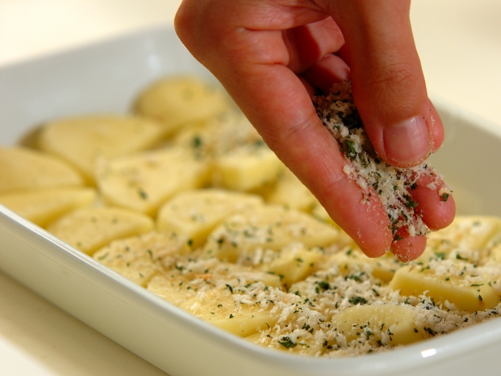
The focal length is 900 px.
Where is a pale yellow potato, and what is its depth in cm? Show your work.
Pixel: (267, 232)
Endpoints: (208, 238), (334, 228)
Span in pixels = √((334 − 208)² + (238 − 228)²) = 126 px
True span ≈ 4.6 cm
Distance from the camera = focal length × true span ÷ span in pixels = 900 × 4.6 ÷ 126 = 32.9 cm
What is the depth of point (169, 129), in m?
0.430
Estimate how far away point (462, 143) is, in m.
0.347
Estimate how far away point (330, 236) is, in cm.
32.6
